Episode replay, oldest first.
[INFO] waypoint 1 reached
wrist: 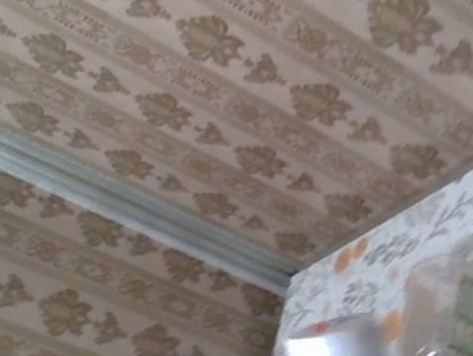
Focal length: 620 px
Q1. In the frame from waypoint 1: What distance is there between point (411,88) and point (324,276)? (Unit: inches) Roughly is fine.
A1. Roughly 13 inches in a straight line.

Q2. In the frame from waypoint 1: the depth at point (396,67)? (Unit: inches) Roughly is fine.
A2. Roughly 24 inches from the viewpoint.

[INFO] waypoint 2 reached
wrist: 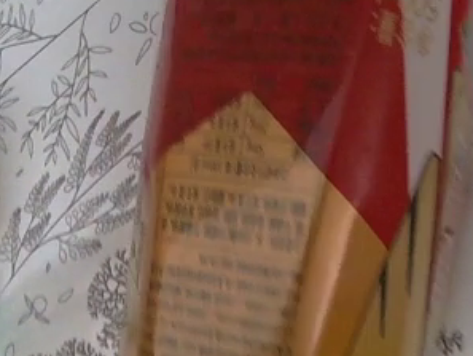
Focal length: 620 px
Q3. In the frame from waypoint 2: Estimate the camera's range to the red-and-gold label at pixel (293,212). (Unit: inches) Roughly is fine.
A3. Depth: 4 inches.

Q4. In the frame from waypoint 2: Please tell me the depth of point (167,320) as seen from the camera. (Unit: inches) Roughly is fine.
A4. Roughly 4 inches from the viewpoint.

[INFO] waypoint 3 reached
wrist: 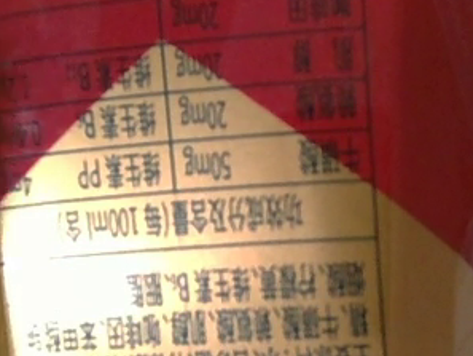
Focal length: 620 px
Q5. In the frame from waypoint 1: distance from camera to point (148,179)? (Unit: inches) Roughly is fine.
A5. That's 35 inches.

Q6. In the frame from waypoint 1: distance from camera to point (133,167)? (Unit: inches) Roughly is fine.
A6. Maybe 35 inches.

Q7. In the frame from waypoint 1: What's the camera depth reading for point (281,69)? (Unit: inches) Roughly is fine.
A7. Around 26 inches.

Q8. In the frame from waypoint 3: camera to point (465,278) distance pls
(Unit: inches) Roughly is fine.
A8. Roughly 2 inches from the viewpoint.

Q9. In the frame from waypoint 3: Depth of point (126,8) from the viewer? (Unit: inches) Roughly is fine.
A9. Looks like 2 inches.

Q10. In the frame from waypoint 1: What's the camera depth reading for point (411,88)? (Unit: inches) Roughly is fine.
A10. 25 inches or so.

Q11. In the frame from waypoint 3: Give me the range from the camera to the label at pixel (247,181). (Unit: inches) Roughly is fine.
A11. Roughly 2 inches from the viewpoint.

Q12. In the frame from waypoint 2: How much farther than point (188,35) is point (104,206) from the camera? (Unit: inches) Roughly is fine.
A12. About 3 inches.

